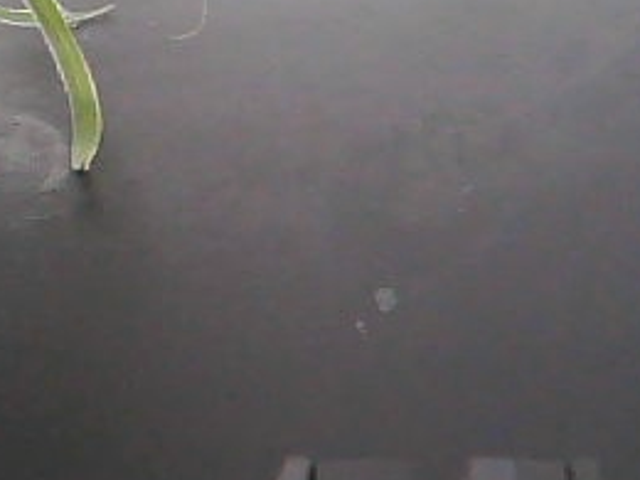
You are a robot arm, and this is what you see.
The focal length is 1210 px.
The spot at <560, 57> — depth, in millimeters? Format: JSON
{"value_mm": 565}
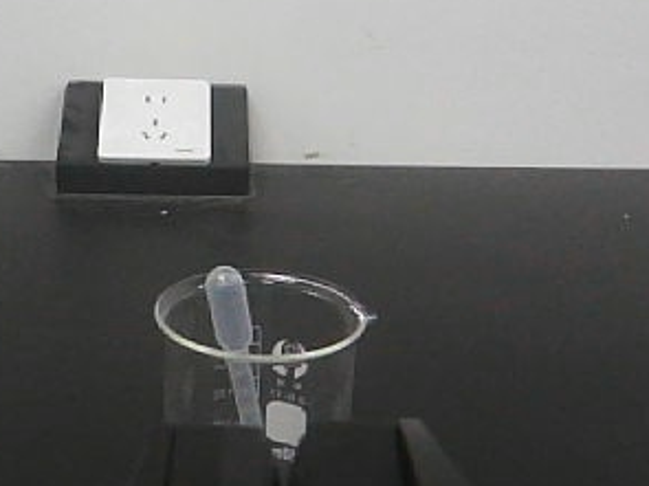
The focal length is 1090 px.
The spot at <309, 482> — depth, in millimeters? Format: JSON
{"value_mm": 108}
